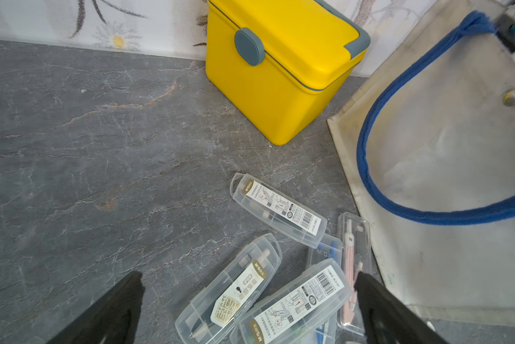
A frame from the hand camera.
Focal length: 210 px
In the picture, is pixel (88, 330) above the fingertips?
No.
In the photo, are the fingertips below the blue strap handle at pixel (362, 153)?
Yes.
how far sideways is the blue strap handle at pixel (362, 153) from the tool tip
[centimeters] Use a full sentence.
The lateral move that lines the hand up with the blue strap handle at pixel (362, 153) is 14.9 centimeters right.
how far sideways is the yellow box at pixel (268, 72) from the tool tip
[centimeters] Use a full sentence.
The lateral move that lines the hand up with the yellow box at pixel (268, 72) is 2.6 centimeters right.
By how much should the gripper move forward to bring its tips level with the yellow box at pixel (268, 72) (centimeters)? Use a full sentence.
The along-axis distance from the fingertips to the yellow box at pixel (268, 72) works out to 23.6 centimeters.
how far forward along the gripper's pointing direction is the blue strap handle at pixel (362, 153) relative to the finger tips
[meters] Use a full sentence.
For the fingertips to be even with the blue strap handle at pixel (362, 153), the arm must advance 0.191 meters.
